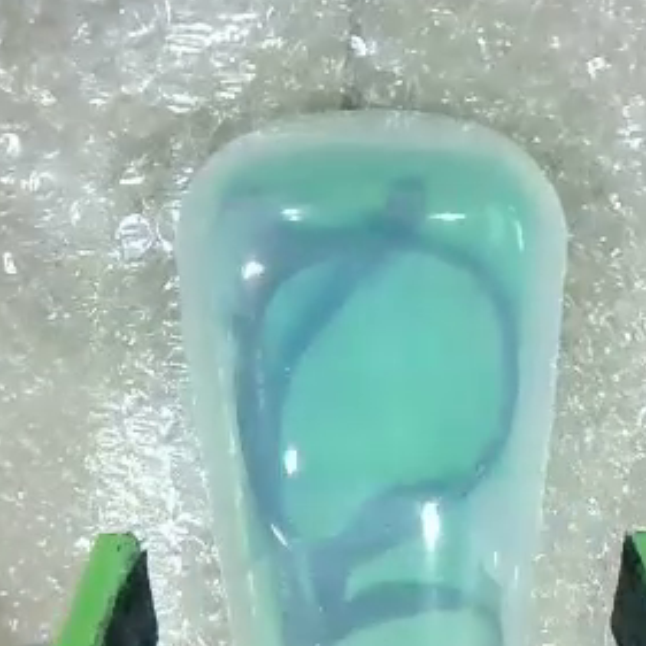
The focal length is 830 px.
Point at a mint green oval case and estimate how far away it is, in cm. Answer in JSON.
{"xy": [371, 470], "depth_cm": 14.3}
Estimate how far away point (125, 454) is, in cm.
16.5
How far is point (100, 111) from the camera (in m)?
0.135
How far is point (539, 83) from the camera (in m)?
0.131
